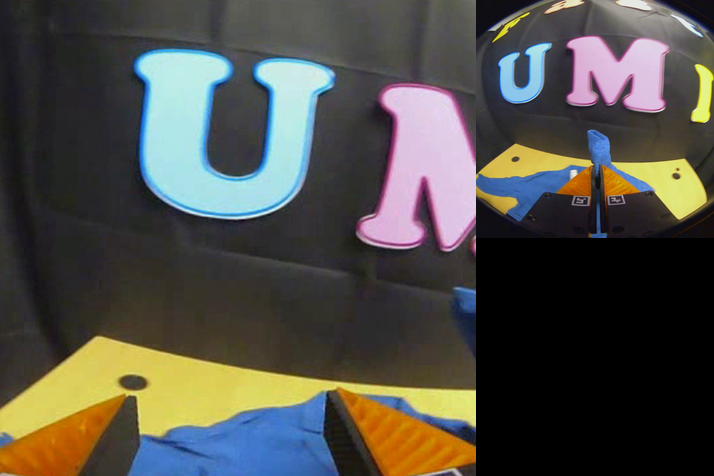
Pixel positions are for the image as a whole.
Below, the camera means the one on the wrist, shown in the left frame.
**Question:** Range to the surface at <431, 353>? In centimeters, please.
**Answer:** The camera is 76.3 centimeters from the surface at <431, 353>.

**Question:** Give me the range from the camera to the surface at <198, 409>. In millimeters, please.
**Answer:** The camera is 656 millimeters from the surface at <198, 409>.

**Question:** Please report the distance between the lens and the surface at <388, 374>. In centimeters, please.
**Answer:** Estimated at 79.1 centimeters.

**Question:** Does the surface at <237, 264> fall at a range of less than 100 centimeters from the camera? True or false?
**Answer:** True

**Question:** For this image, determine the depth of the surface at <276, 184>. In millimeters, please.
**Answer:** Depth: 715 millimeters.

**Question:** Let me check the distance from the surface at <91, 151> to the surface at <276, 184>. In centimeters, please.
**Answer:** They're about 34.5 centimeters apart.

